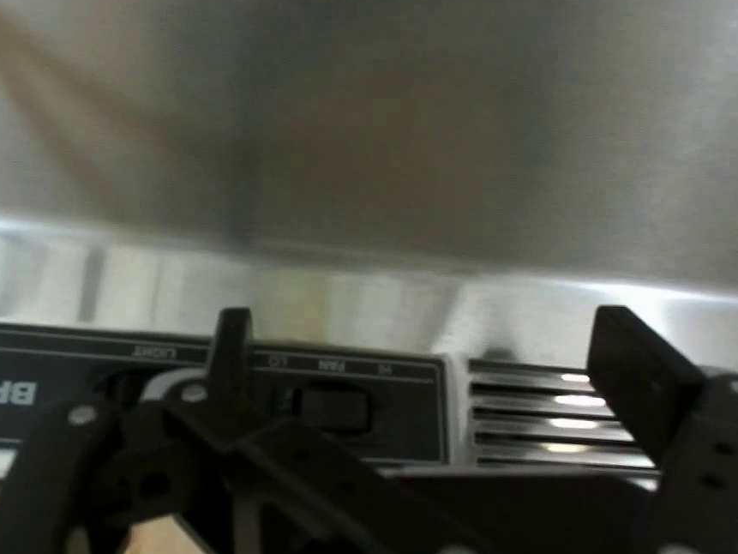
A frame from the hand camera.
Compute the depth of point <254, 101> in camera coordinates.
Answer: 14 centimetres
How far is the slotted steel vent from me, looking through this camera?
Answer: 18 centimetres
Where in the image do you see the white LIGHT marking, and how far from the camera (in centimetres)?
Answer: <153, 353>, 15 centimetres
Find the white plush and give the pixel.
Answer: No white plush in view, so I can't say.
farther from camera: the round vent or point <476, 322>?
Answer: I'd need a view that shows the round vent, and this one doesn't.
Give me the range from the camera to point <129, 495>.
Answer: 11 centimetres
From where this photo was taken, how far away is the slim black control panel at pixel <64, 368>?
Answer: 15 centimetres
